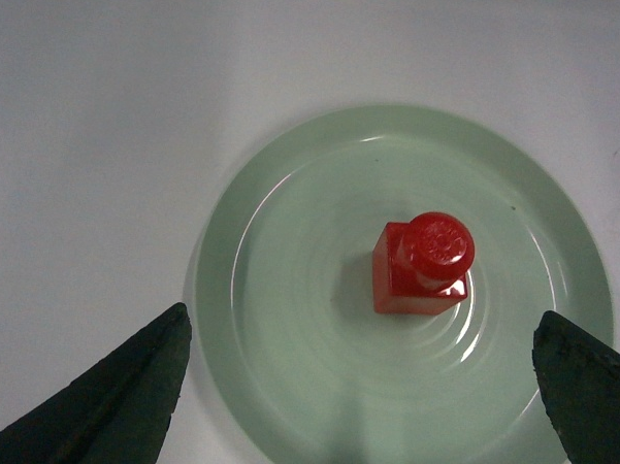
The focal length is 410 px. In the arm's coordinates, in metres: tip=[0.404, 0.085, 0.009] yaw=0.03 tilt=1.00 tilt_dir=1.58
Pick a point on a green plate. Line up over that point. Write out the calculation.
Green plate: pixel (298, 380)
Where the gripper would land: (339, 366)
Offset right in the image ≈ -0.018 m
Offset up in the image ≈ -0.006 m
Image right, in the arm's axes = (cos(yaw), sin(yaw)) = (cos(0.03), sin(0.03)) = (1.000, 0.030)
Image up, in the arm's axes = (-sin(yaw), cos(yaw)) = (-0.030, 1.000)
Move = offset right · image right + offset up · image up = -0.018 · (1.000, 0.030) + (-0.006) · (-0.030, 1.000) = (-0.018, -0.007) m
Target = tip + move = (0.404, 0.085) + (-0.018, -0.007) = (0.386, 0.078) m
Length of the move = √((-0.018)² + (-0.007)²) = 0.019 m
Lined up before moving (within 0.02 m)? 0.019 < 0.02, so yes
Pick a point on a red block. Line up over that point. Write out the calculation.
Red block: pixel (421, 266)
Where the gripper would land: (339, 366)
Offset right in the image ≈ 0.026 m
Offset up in the image ≈ 0.028 m
Image right, in the arm's axes = (cos(yaw), sin(yaw)) = (cos(0.03), sin(0.03)) = (1.000, 0.030)
Image up, in the arm's axes = (-sin(yaw), cos(yaw)) = (-0.030, 1.000)
Move = offset right · image right + offset up · image up = 0.026 · (1.000, 0.030) + 0.028 · (-0.030, 1.000) = (0.025, 0.029) m
Target = tip + move = (0.404, 0.085) + (0.025, 0.029) = (0.429, 0.114) m
Length of the move = √(0.025² + 0.029²) = 0.038 m
Lined up before moving (within 0.02 m)? 0.038 ≥ 0.02, so no
